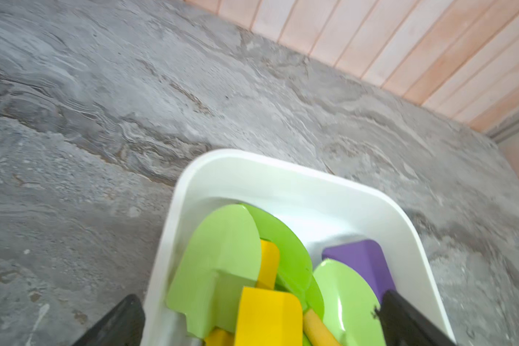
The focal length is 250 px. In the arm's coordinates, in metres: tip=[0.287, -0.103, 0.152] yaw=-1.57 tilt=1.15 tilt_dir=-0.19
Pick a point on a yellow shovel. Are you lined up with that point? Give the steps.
Yellow shovel: at (268, 330)
Where the gripper would land if lowered straight down: (200, 329)
Offset right in the image: about 0.042 m
Offset up in the image: about 0.000 m
Image right, in the arm's axes = (cos(yaw), sin(yaw)) = (cos(-1.57), sin(-1.57)) = (0.001, -1.000)
Image up, in the arm's axes = (-sin(yaw), cos(yaw)) = (1.000, 0.001)
Move = offset right * image right + offset up * image up = 0.042 * (0.001, -1.000) + 0.000 * (1.000, 0.001) = (0.000, -0.042) m
Target = tip + move = (0.287, -0.103) + (0.000, -0.042) = (0.287, -0.145) m
Length of the move = sqrt(0.000^2 + (-0.042)^2) = 0.042 m
Lined up (within 0.02 m)? 0.042 >= 0.02, so no
